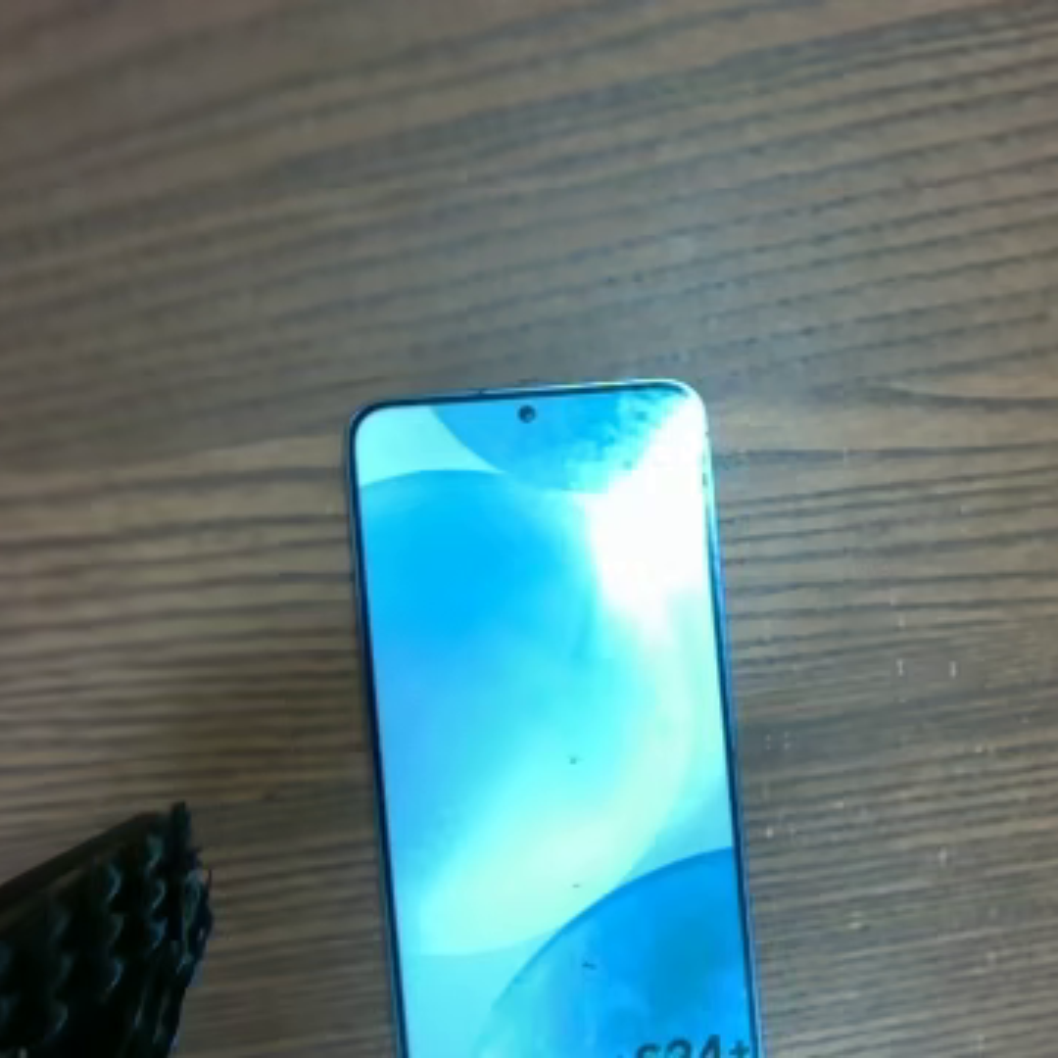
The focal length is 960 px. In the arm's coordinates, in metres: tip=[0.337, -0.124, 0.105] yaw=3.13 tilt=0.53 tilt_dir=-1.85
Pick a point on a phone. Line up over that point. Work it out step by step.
Phone: at (553, 739)
Going straight down, the gripper lands at: (575, 713)
Error right in the image ≈ -0.004 m
Error up in the image ≈ -0.005 m
Image right, in the arm's axes = (cos(yaw), sin(yaw)) = (cos(3.13), sin(3.13)) = (-1.000, 0.012)
Image up, in the arm's axes = (-sin(yaw), cos(yaw)) = (-0.012, -1.000)
Move = error right × image right + error up × image up = -0.004 × (-1.000, 0.012) + (-0.005) × (-0.012, -1.000) = (0.004, 0.005) m
Target = tip + move = (0.337, -0.124) + (0.004, 0.005) = (0.341, -0.119) m
Length of the move = √(0.004² + 0.005²) = 0.006 m
Already lined up (within 0.02 m)? 0.006 < 0.02, so yes
